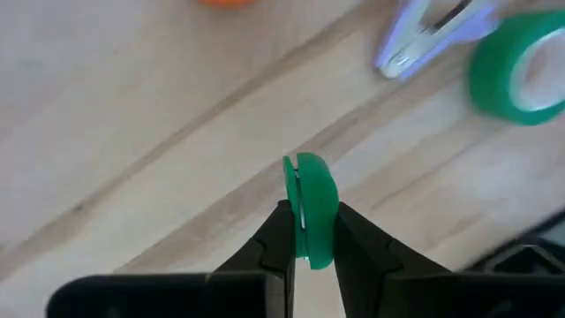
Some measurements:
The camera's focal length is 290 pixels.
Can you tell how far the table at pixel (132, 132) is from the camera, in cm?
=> 15.2 cm
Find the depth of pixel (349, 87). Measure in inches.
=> 6.3 in
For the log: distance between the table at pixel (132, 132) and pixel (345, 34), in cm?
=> 12.4 cm
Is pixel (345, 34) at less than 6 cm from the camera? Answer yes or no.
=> no
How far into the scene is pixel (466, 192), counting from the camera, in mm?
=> 205 mm
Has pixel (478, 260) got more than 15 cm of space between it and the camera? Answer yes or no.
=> yes
